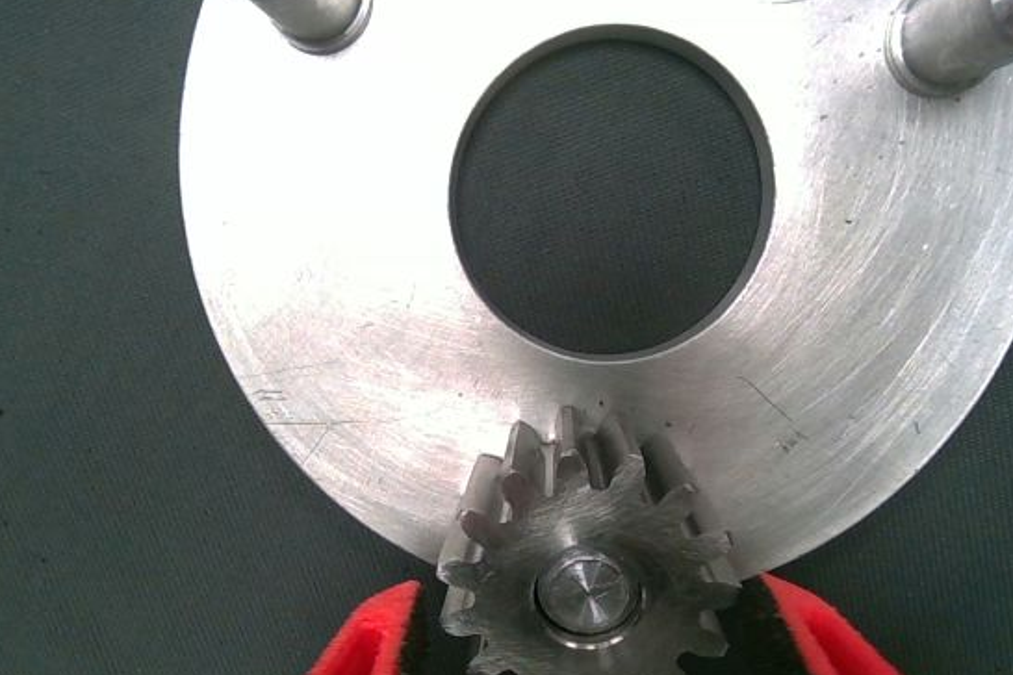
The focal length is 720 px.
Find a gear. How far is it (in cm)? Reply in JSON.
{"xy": [587, 577], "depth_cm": 9.2}
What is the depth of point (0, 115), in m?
0.119
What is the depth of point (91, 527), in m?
0.136
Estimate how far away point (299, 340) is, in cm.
12.1
